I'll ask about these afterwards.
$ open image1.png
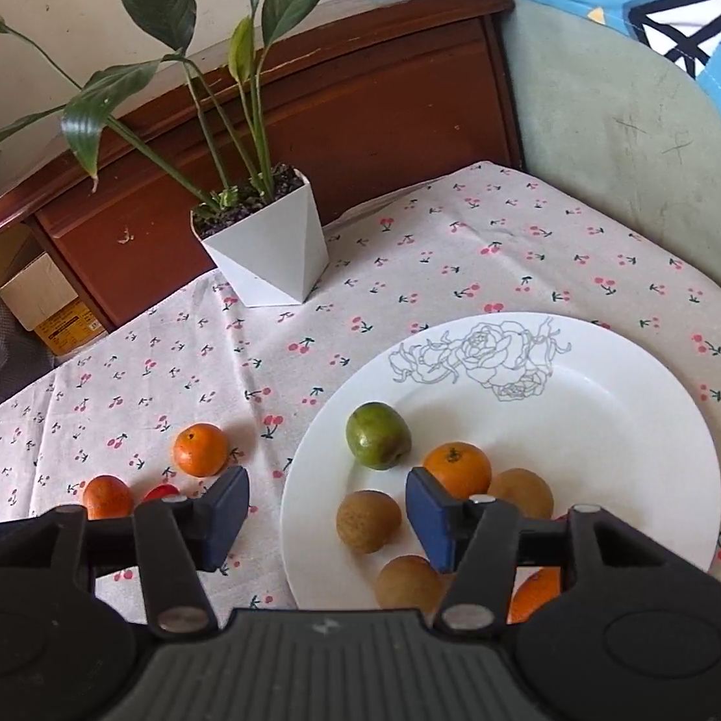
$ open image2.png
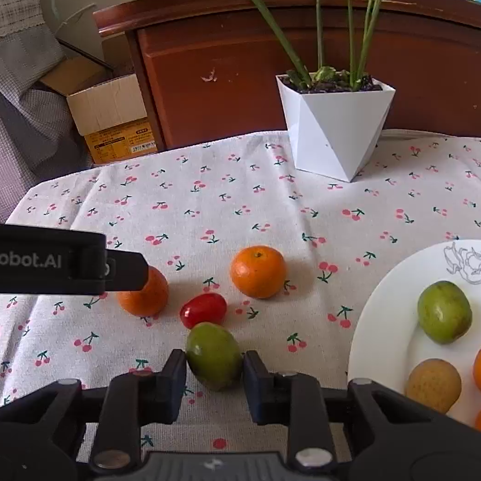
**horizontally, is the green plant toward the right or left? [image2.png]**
right

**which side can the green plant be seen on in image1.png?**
left

